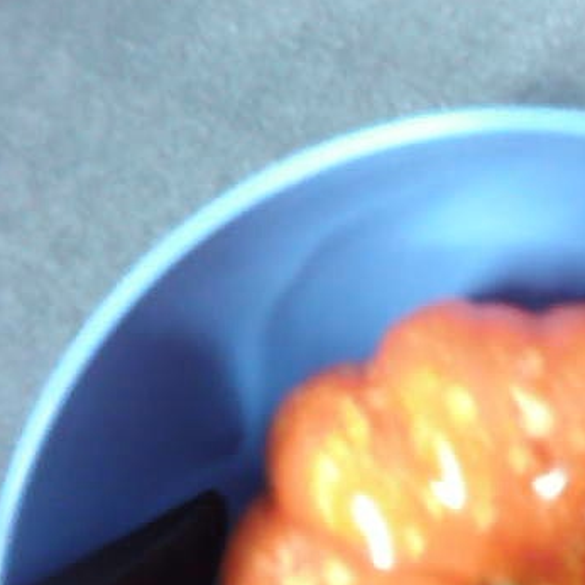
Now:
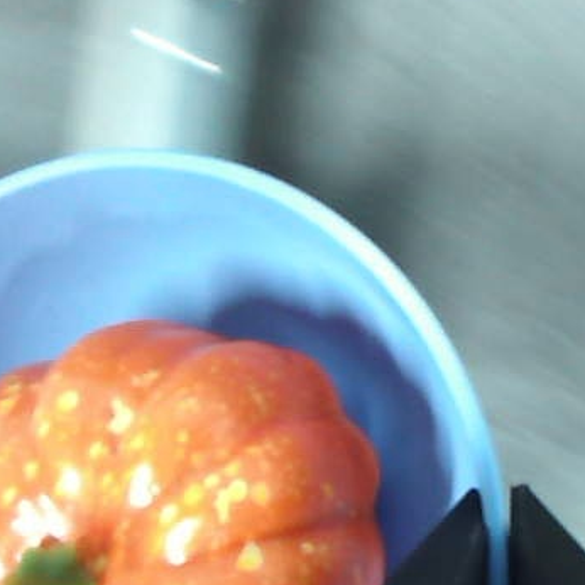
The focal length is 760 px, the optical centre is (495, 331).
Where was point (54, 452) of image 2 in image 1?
moved
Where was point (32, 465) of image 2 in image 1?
moved
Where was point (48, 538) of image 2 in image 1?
moved
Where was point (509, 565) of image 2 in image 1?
on the gripper
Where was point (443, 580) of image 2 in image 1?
on the gripper
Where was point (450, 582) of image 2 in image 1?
on the gripper
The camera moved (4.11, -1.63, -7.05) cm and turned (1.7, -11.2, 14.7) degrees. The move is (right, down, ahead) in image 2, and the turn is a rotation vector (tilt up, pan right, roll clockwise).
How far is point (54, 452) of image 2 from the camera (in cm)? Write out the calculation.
Match in image 1: it moved, so can't triangulate
Depth ≈ 11.3 cm
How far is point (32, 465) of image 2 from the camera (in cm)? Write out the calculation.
Match in image 1: it moved, so can't triangulate
Depth ≈ 11.4 cm
